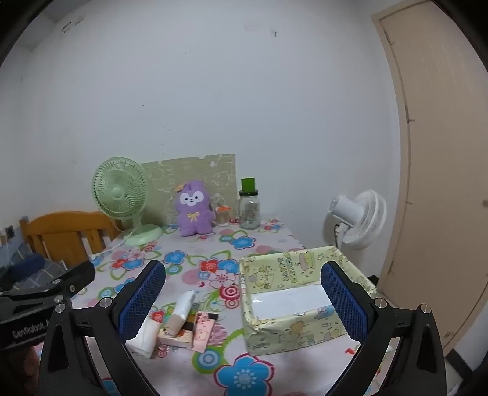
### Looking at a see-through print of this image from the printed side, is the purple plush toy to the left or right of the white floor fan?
left

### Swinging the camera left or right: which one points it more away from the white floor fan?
left

